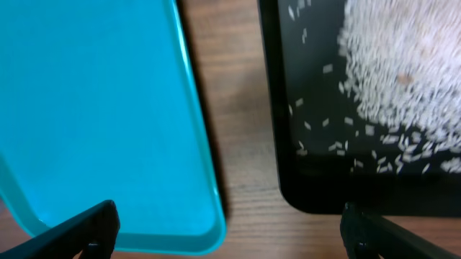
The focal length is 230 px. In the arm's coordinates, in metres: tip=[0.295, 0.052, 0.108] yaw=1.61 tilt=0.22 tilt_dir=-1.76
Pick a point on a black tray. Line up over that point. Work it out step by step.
Black tray: pixel (302, 179)
Going straight down, the gripper lands at: (258, 118)
Offset right in the image ≈ 0.043 m
Offset up in the image ≈ -0.050 m
Image right, in the arm's axes = (cos(yaw), sin(yaw)) = (cos(1.61), sin(1.61)) = (-0.039, 0.999)
Image up, in the arm's axes = (-sin(yaw), cos(yaw)) = (-0.999, -0.039)
Move = offset right · image right + offset up · image up = 0.043 · (-0.039, 0.999) + (-0.050) · (-0.999, -0.039) = (0.048, 0.045) m
Target = tip + move = (0.295, 0.052) + (0.048, 0.045) = (0.343, 0.097) m
Distance to move = √(0.048² + 0.045²) = 0.066 m
Already lined up (within 0.02 m)? 0.066 ≥ 0.02, so no
